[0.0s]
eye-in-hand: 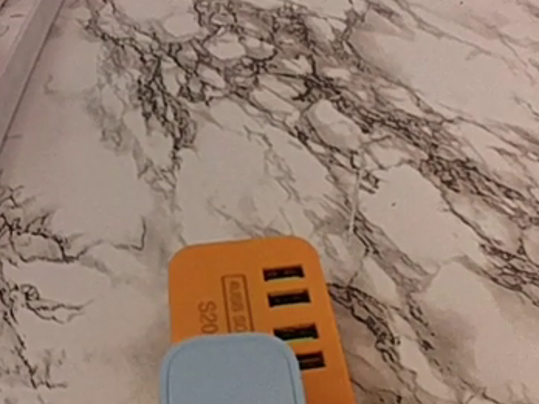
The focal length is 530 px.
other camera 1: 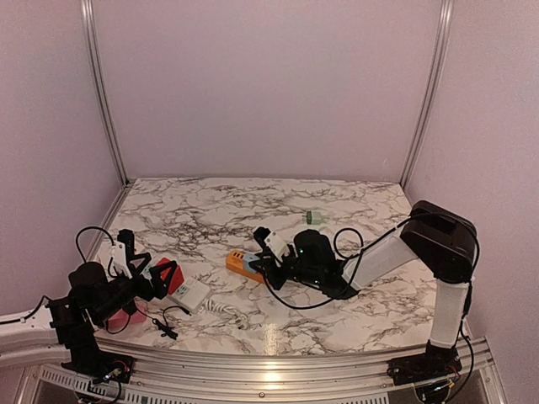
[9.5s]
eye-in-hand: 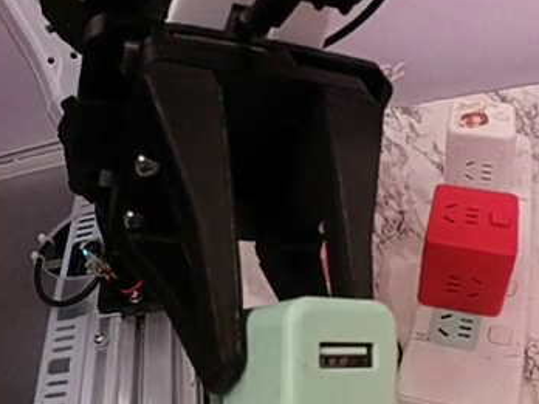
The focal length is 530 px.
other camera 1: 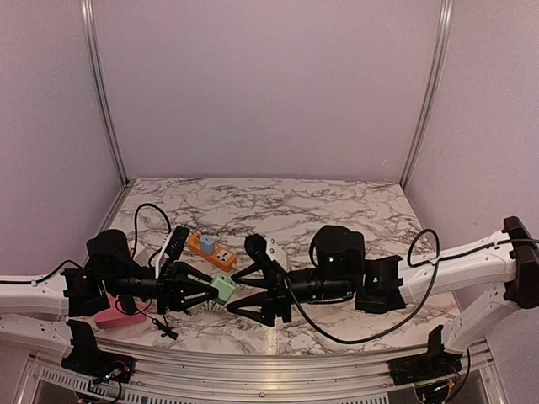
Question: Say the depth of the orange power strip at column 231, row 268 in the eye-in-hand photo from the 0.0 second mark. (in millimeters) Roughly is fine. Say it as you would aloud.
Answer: One hundred sixty-six millimetres

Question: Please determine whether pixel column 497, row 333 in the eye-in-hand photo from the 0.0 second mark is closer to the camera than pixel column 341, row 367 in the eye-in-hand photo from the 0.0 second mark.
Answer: No

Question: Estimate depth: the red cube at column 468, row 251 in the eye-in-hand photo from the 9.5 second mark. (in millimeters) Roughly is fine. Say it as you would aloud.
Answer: Three hundred eight millimetres

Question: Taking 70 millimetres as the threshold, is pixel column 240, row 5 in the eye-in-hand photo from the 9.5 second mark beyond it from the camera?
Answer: Yes

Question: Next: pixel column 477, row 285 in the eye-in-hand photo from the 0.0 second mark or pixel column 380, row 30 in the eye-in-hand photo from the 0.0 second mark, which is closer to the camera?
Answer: Pixel column 477, row 285 in the eye-in-hand photo from the 0.0 second mark

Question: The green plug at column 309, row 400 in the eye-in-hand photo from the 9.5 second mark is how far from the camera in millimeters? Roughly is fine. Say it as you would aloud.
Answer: Ninety-one millimetres

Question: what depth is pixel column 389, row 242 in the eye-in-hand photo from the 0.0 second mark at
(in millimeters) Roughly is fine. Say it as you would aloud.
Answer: Two hundred eighteen millimetres

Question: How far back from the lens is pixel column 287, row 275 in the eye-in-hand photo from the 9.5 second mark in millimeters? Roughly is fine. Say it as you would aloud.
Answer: One hundred sixty-eight millimetres

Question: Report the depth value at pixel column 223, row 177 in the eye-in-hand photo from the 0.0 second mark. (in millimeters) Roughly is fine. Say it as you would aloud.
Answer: Two hundred thirty-eight millimetres

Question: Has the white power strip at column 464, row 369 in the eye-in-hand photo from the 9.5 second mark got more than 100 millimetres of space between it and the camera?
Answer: Yes

